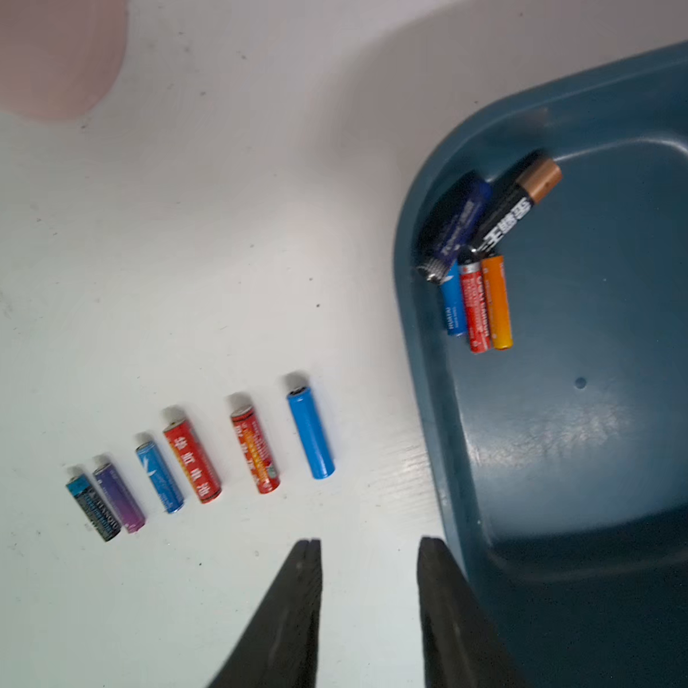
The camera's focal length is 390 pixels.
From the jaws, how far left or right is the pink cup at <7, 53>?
left 13.8 centimeters
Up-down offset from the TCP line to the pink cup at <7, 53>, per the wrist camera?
up 11.3 centimeters
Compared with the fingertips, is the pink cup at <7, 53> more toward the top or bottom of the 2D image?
top
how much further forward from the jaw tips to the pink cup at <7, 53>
approximately 11.2 centimeters
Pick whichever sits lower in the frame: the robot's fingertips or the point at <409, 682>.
the point at <409, 682>
